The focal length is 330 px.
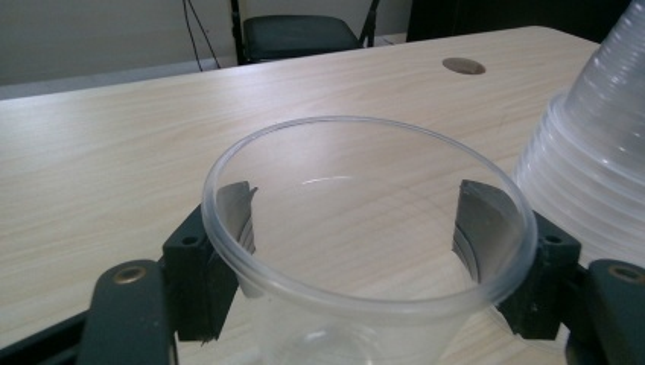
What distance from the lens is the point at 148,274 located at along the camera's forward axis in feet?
0.214

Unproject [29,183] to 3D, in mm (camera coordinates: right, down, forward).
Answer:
(-186, 0, 208)

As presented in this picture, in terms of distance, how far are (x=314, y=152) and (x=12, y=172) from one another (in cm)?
21.5

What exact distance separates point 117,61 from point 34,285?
4.303ft

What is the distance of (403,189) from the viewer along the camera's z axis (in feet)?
0.468

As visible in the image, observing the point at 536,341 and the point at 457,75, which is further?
the point at 457,75

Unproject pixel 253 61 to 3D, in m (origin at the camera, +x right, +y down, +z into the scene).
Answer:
(-0.208, -0.363, 0.986)

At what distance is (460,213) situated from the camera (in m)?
0.114

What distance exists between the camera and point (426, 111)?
29.8 cm

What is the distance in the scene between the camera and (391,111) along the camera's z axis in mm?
295

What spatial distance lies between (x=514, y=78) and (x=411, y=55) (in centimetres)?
11.7

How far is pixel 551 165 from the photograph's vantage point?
0.368ft

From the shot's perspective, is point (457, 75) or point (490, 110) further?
point (457, 75)

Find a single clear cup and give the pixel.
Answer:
(365, 228)

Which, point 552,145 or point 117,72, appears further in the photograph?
point 117,72

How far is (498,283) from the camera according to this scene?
63 mm

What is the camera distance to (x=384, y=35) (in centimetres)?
159.3

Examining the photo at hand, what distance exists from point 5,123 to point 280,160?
0.269 meters
